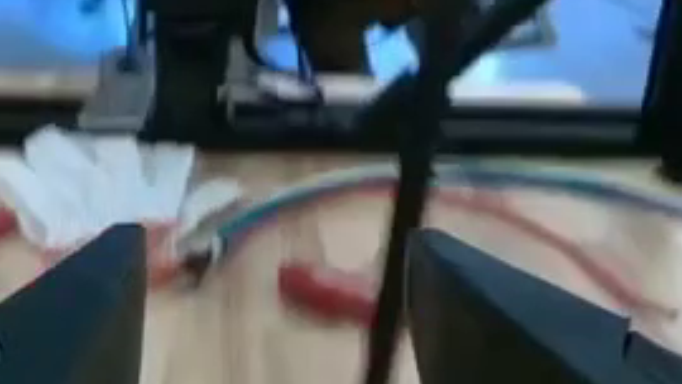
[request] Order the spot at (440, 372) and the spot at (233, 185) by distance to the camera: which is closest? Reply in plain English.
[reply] Out of the spot at (440, 372) and the spot at (233, 185), closest to the camera is the spot at (440, 372).
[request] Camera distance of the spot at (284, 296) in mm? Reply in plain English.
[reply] The spot at (284, 296) appears at a camera distance of 463 millimetres.
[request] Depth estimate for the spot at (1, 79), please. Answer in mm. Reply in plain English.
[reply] The distance from the camera to the spot at (1, 79) is 733 millimetres.
